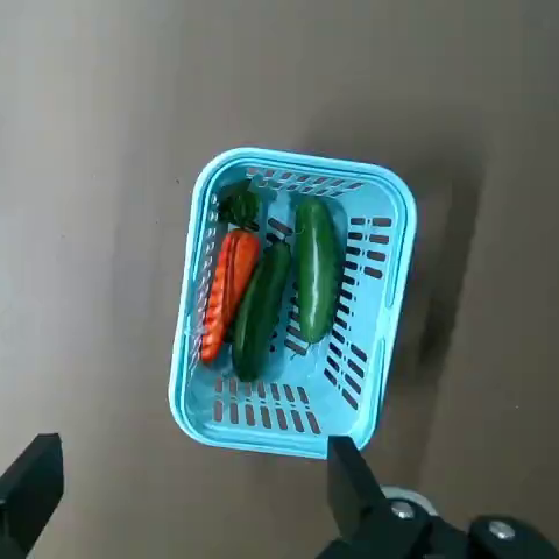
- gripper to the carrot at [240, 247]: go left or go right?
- right
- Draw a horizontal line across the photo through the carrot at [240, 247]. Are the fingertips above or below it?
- below
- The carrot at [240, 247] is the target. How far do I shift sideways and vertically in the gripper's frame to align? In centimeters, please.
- right by 2.7 cm; up by 5.2 cm
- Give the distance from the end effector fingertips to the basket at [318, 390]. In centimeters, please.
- 40.4 cm
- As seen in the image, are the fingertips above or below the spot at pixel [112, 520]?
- above
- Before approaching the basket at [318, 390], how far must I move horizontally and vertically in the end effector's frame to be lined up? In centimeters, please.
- right by 12.1 cm; down by 11.8 cm
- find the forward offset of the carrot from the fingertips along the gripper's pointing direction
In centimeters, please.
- 35.9 cm
